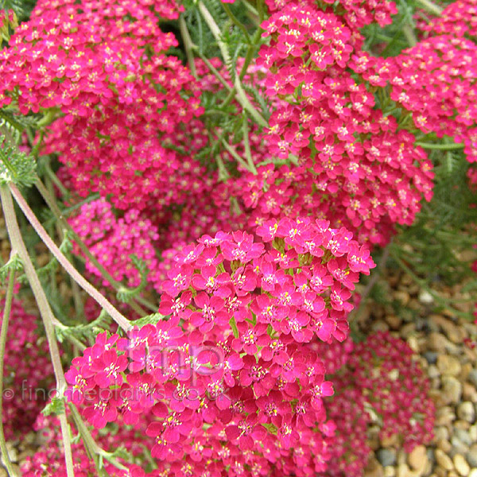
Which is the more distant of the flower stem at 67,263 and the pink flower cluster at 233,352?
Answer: The flower stem
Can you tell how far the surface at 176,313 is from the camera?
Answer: 15.8 cm
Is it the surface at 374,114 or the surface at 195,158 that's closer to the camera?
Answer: The surface at 374,114
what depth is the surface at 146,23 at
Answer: 22.3 cm
